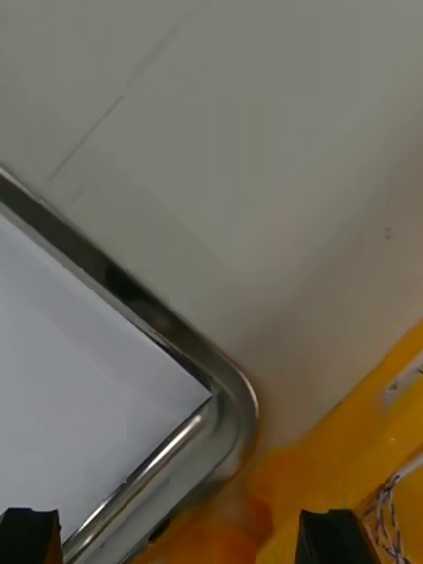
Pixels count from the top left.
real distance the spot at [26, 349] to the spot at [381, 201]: 0.188 m
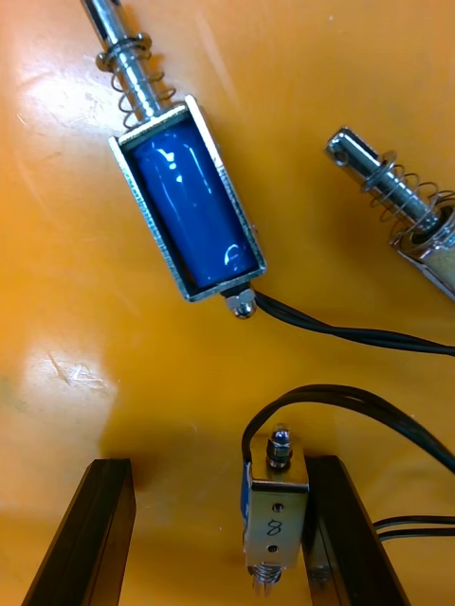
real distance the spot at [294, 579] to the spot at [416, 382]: 0.078 m
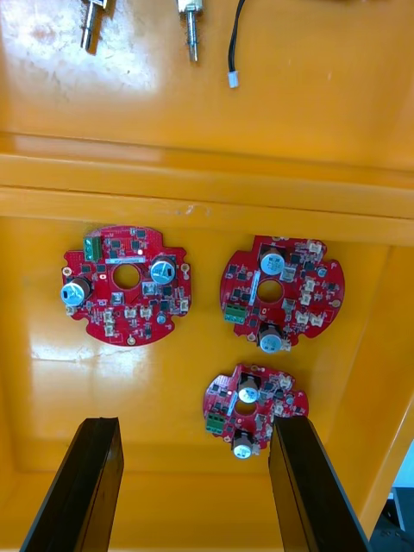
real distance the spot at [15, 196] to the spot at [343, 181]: 0.164 m
